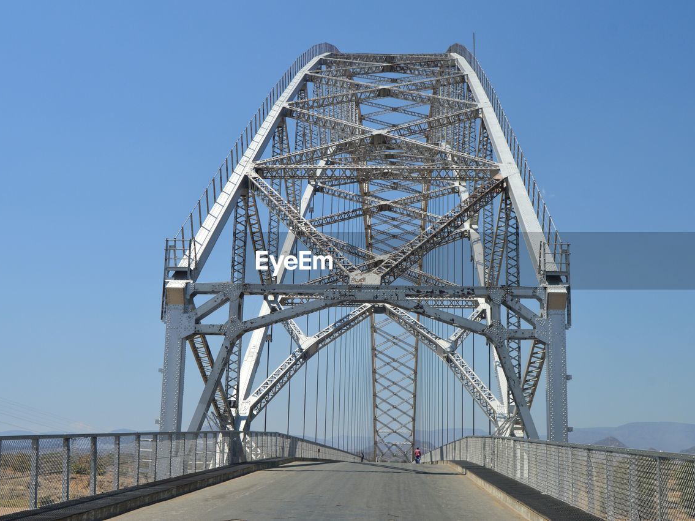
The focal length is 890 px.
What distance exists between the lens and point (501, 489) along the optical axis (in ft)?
55.3

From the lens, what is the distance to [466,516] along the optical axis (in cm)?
1360

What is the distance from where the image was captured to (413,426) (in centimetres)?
7721

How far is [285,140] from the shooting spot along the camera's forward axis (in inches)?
1524

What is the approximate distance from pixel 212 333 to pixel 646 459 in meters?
18.3

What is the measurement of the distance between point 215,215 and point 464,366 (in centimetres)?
1671

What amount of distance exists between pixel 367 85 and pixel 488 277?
1485 centimetres

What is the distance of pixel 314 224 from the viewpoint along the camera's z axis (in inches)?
1597

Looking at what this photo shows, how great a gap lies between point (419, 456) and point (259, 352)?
25.7 m

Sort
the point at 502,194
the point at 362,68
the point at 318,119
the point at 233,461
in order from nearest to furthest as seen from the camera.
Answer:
the point at 233,461
the point at 502,194
the point at 318,119
the point at 362,68

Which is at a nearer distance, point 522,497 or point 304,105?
point 522,497

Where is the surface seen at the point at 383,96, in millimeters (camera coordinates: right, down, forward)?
(1803, -8333, 45362)

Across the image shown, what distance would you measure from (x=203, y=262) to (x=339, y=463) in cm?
1044

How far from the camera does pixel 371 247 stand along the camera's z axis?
183 ft

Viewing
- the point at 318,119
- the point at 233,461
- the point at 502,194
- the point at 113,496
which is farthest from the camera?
the point at 318,119

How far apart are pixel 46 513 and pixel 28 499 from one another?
68 centimetres

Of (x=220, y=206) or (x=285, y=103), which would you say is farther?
(x=285, y=103)

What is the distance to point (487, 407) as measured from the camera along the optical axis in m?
37.9

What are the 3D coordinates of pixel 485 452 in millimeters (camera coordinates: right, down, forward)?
(4179, 5813, 27077)

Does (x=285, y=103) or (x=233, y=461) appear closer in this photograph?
(x=233, y=461)

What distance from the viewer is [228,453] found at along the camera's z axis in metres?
24.0

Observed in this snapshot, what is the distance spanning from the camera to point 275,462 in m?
28.3

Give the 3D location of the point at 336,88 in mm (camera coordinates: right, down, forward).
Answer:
(-593, -9261, 48100)
